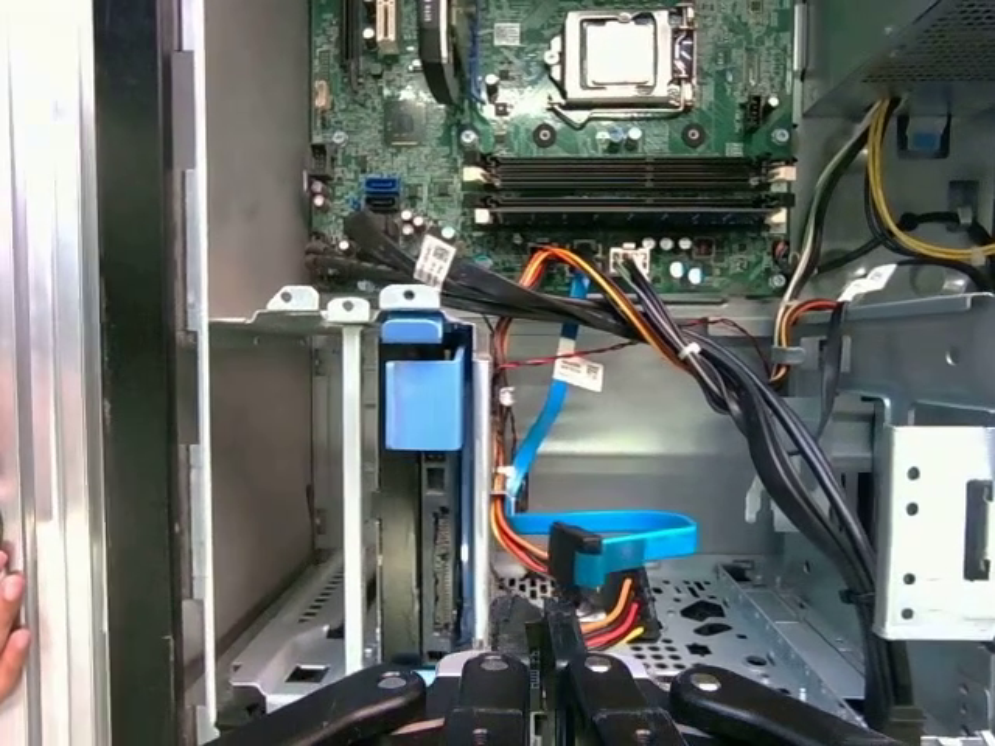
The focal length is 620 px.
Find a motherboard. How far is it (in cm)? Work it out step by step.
Pixel: (613, 131)
Edge pixels: (311, 148), (792, 148)
Apparent size = 792 − 311 = 481 px
Real size ≈ 24.0 cm
Distance = focal length × real size / apparent size = 620 × 24.0 / 481 = 30.9 cm
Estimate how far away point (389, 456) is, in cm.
18.4
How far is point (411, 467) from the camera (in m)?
0.184
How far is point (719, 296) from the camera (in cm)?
31.8
